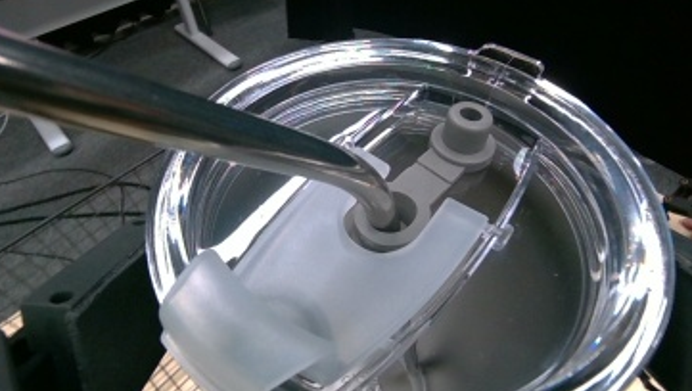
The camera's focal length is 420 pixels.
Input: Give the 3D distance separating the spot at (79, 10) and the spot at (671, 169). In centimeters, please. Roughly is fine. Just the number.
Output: 218
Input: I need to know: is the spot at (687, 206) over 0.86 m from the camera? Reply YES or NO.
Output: NO
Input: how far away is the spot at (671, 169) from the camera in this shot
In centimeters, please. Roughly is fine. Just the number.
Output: 115
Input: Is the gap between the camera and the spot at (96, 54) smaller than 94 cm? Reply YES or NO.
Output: NO
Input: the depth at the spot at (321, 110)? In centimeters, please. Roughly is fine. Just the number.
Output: 11
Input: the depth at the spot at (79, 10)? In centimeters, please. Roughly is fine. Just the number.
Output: 170
